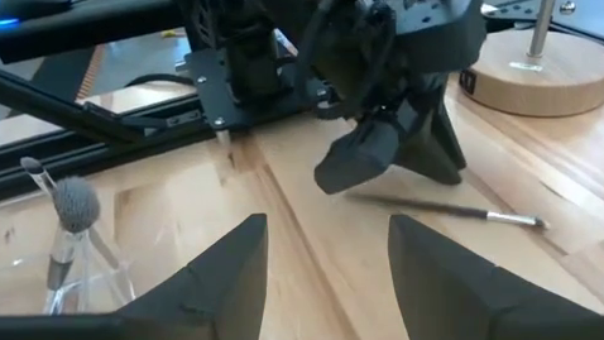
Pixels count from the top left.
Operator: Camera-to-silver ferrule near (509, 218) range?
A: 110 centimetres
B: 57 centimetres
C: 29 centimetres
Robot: C
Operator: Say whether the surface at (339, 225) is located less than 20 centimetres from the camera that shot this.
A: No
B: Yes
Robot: A
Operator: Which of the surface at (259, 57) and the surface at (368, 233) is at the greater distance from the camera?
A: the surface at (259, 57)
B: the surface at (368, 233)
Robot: A
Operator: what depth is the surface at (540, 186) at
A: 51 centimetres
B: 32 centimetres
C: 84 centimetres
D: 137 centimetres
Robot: B
